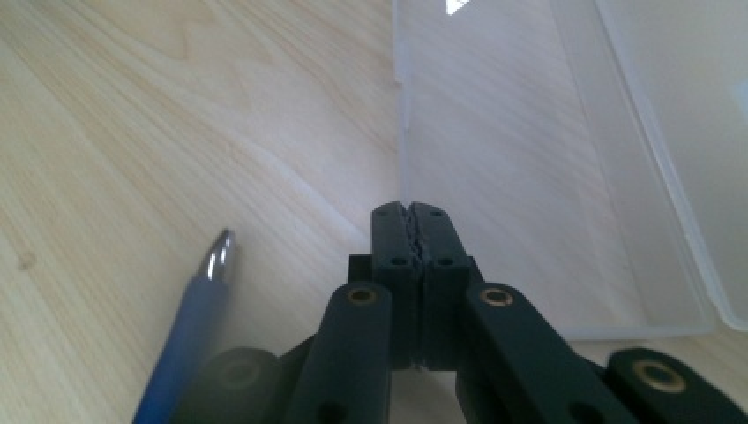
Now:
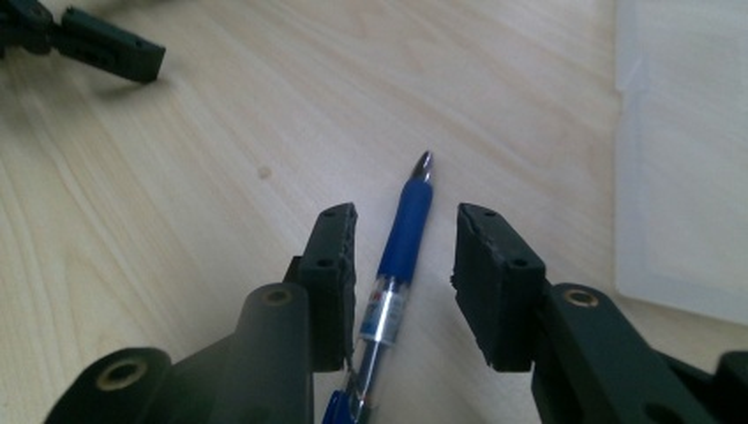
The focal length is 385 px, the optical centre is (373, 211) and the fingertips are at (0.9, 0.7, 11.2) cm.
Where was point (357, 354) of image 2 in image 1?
out of view
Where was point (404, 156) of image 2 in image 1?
[208, 229]
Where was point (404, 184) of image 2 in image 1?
[187, 281]
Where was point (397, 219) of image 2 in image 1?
[170, 339]
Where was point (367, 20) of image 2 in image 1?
[192, 33]
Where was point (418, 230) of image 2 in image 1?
[196, 347]
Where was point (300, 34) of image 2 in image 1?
[107, 54]
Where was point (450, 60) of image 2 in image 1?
[284, 89]
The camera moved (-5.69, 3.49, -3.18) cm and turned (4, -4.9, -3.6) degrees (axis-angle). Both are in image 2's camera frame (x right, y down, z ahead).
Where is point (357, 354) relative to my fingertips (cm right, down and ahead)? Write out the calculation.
Same point in image 1: out of view, so can't triangulate
Estimated depth ≈ 11.6 cm
Right of the camera = (x − centre x) × depth ÷ focal length = (357 − 373) × 11.6 ÷ 385 = -0.5 cm
Down from the camera = (y − centre y) × depth ÷ focal length = (354 − 211) × 11.6 ÷ 385 = 4.3 cm
From the fingertips = (right, down, depth) − fingertips = (-0.5, 4.3, 11.6) − (0.9, 0.7, 11.2) = (-1.4, 3.6, 0.4) cm
Would the fingertips close on that exact spot? no
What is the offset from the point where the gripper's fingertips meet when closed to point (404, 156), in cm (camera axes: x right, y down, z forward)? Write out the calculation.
Same point in image 1: (208, 229)
Lens distortion: small
Corrected for the turn = (208, 229) rotated by (-4, 4.9, 3.6) degrees = (243, 246)
Parallax in x = 243 − 404 = -161 px
Pixels from centre = 243 − 373 = -130 px
Depth = (focal length × move right − pixels from centre × move ahead) ÷ parallax = (385 × (-5.69) − (-130) × (-3.18)) ÷ (-161) = (-2190.65 − 413.4) ÷ (-161) = -2604.05 ÷ (-161) = 16.2 cm
Right of the camera = (x − centre x) × depth ÷ focal length = (404 − 373) × 16.2 ÷ 385 = 1.3 cm
Down from the camera = (y − centre y) × depth ÷ focal length = (156 − 211) × 16.2 ÷ 385 = -2.3 cm
From the fingertips = (right, down, depth) − fingertips = (1.3, -2.3, 16.2) − (0.9, 0.7, 11.2) = (0.4, -3.0, 5.0) cm
Would the fingertips close on that exact spot? no
